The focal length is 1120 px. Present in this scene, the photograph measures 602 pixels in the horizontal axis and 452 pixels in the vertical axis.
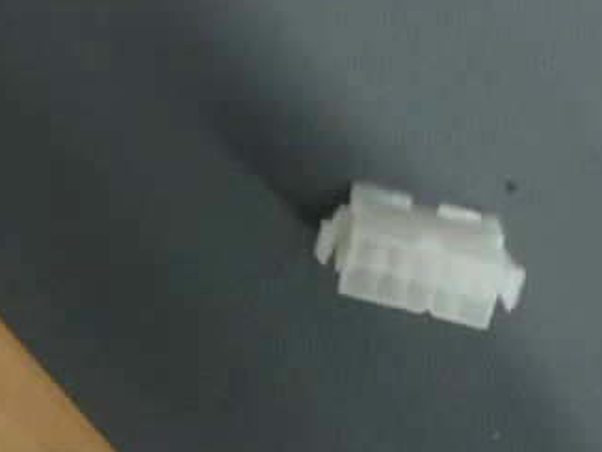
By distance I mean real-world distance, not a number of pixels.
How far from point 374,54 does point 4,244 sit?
0.227ft

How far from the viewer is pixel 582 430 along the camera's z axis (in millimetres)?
188

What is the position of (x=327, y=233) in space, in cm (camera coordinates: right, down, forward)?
(0.4, 0.1, 17.0)

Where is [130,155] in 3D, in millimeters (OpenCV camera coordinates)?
(-28, -11, 183)

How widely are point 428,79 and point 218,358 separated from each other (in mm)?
59

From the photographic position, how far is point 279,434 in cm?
19.4

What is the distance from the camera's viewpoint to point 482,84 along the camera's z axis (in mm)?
175

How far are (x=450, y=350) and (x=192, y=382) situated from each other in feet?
0.14

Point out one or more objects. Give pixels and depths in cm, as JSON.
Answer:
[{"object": "terminal", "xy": [422, 265], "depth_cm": 16.3}]

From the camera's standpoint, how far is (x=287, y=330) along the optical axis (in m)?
0.19

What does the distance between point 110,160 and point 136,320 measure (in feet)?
0.09

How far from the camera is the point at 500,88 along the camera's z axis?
17.5 centimetres

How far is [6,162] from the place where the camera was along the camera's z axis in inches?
7.31

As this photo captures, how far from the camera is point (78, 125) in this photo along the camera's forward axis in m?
0.18

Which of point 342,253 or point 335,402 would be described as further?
point 335,402

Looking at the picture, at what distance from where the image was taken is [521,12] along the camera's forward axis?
0.17 m
